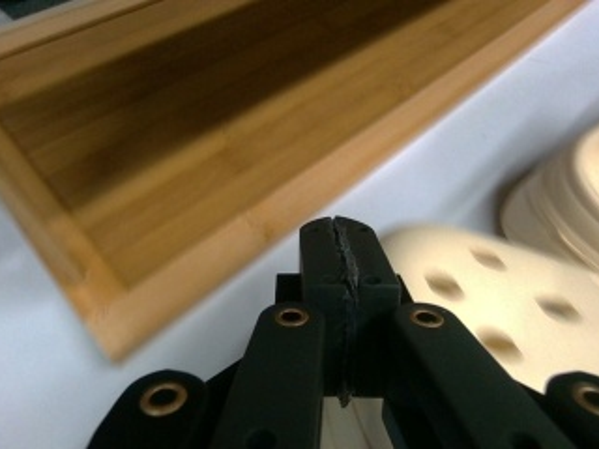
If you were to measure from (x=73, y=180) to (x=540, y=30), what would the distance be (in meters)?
0.330

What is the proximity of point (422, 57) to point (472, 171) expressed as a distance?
9.8 centimetres

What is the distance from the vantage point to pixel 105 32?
26.7 cm

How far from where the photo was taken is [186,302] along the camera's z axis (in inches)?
6.47

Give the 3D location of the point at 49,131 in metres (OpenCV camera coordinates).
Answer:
(-0.133, -0.049, 0.213)

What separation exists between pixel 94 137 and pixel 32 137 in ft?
0.104

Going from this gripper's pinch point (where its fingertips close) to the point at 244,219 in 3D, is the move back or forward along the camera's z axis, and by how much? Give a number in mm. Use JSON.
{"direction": "forward", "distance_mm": 73}

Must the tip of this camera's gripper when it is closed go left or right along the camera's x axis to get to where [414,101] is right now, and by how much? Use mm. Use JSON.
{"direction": "right", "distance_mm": 60}

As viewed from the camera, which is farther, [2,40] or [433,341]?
[2,40]

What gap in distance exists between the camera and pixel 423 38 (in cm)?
28.6

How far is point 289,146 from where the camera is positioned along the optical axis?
0.218 metres

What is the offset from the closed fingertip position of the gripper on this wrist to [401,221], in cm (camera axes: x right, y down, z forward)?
(4.1, -0.8, 8.9)

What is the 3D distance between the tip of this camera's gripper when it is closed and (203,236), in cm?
8.8

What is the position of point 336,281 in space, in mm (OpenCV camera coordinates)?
(7, 11, 79)

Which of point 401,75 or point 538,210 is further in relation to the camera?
point 401,75

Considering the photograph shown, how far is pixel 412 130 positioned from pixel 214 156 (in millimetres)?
114

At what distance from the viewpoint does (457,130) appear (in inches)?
9.52

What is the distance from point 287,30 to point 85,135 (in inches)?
6.01

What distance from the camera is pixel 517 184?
22.1cm

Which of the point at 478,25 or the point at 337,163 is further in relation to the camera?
the point at 478,25

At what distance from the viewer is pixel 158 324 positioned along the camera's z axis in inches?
6.25

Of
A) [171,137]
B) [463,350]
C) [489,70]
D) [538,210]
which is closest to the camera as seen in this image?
[463,350]

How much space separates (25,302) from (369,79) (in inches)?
8.67

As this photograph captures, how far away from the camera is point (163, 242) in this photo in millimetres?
180

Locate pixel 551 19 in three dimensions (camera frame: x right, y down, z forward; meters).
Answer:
(0.194, -0.158, 0.311)

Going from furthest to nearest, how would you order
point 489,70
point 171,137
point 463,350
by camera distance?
point 489,70 → point 171,137 → point 463,350

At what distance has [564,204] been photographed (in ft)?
0.536
